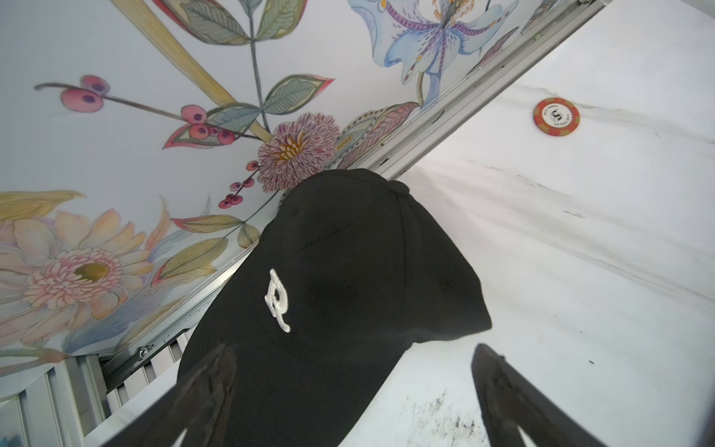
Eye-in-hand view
**Toward which side of the photo does the orange poker chip have to be moved to sit in line with the gripper?**
left

**The orange poker chip is the destination. Which way should the black cap at (353, 283) be pushed: left or right?**
right

**Tell me whether the black cap at (353, 283) needs to go down or up in the image to reach the orange poker chip.**
up

**Compared with the black cap at (353, 283), is the orange poker chip farther from the camera or closer to it?**
farther

